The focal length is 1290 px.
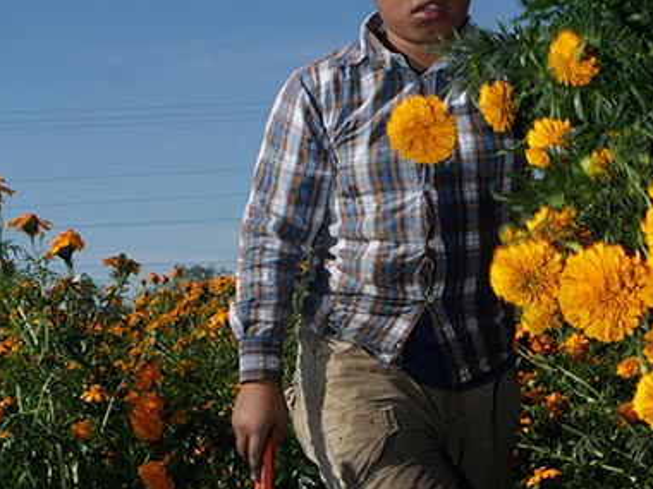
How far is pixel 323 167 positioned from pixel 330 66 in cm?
23

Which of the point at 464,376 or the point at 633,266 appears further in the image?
the point at 464,376

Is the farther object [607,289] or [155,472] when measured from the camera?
[155,472]

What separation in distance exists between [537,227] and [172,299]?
12.5ft

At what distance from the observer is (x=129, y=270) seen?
418cm

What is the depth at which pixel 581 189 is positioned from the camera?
2269 millimetres

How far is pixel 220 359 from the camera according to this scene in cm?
435

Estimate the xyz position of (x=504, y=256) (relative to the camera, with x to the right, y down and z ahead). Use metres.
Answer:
(0.31, 0.02, 2.28)

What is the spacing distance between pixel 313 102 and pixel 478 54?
0.45 meters

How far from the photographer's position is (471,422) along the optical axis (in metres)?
2.76

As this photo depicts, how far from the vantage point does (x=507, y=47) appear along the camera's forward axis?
2515 mm

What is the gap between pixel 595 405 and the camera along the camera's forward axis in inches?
120

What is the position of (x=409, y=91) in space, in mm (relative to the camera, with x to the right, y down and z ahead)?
(175, -324, 2779)

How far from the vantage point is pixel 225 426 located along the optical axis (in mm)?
3362

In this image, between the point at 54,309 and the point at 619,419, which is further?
the point at 54,309

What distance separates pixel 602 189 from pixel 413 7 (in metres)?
0.72

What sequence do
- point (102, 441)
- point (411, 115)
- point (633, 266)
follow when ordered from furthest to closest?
point (102, 441)
point (411, 115)
point (633, 266)

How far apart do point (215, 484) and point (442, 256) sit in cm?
95

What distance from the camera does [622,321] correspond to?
2.14 metres

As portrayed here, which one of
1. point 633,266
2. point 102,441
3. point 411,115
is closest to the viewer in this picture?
point 633,266

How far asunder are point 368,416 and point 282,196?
21.4 inches

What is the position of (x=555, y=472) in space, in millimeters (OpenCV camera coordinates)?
(543, 543, 3068)

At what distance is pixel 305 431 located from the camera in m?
2.75
